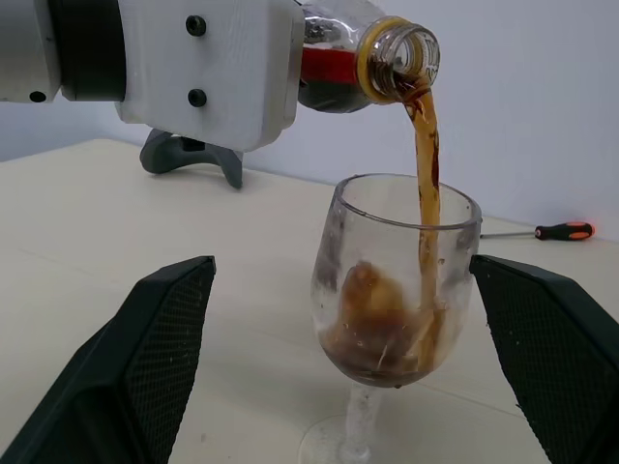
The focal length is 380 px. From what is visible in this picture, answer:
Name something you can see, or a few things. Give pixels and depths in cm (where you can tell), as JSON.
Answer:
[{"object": "drink", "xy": [425, 164], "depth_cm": 16.1}, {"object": "screwdriver", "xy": [550, 232], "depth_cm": 55.9}, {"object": "wine glass", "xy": [397, 290]}, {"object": "bottle", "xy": [362, 64], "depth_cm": 12.9}]

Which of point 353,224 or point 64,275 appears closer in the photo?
point 353,224

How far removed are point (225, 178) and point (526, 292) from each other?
1.870ft

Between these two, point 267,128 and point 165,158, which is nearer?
point 267,128

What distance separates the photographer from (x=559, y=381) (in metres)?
0.069

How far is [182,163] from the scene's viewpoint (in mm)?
656

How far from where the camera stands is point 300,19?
0.115 metres

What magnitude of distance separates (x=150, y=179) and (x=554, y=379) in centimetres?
66.2

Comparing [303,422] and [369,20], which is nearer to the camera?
[369,20]

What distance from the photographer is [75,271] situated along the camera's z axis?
40.1 cm

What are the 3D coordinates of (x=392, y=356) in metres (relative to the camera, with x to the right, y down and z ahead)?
(0.038, 0.054, 0.167)

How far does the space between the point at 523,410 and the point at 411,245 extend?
7.3 cm

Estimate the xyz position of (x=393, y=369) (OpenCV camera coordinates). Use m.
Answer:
(0.039, 0.061, 0.170)

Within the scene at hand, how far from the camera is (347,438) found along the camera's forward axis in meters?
0.251

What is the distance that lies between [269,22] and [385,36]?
4.2 centimetres

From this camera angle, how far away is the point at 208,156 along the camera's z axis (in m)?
0.646

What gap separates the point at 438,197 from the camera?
0.565ft

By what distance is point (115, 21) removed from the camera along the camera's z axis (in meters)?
0.120
